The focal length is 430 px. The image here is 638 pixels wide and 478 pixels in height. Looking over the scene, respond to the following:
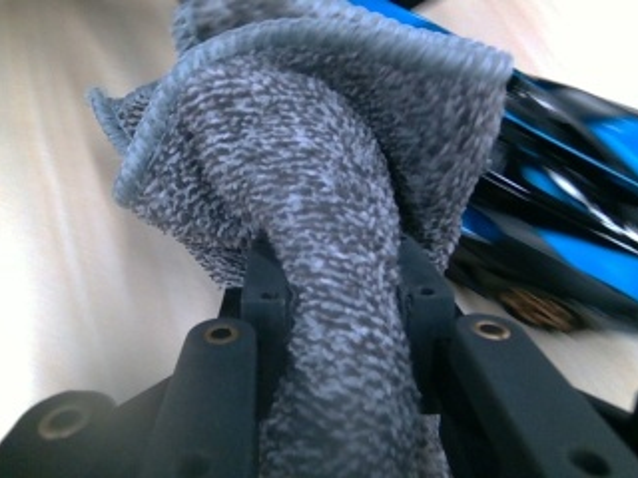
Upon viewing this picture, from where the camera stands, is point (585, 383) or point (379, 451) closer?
point (379, 451)

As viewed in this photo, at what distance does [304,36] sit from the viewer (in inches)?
3.17

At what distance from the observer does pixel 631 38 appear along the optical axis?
7.18 inches

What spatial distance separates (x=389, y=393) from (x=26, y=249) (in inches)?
4.71

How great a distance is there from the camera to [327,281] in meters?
0.076

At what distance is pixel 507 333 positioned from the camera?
0.071 meters

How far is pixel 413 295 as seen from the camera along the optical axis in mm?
75

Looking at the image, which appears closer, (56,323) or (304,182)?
(304,182)

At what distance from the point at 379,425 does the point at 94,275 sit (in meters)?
0.099

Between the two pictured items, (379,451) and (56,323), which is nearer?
(379,451)

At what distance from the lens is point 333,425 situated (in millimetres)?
67

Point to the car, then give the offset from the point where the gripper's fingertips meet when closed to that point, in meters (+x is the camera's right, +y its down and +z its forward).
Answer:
[605, 218], offset (0.072, -0.012, 0.003)

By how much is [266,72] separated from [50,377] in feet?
0.332

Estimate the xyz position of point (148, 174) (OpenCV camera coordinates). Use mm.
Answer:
(-35, -13, 86)

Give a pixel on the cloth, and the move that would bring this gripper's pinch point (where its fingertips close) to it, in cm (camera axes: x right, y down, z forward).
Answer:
(318, 180), offset (-0.2, -1.7, -3.1)

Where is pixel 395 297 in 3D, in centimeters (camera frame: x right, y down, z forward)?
(1.4, 1.0, 7.8)

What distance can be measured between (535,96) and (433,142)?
2.34 inches

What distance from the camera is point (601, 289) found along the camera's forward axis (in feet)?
0.358

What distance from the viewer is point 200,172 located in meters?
0.086
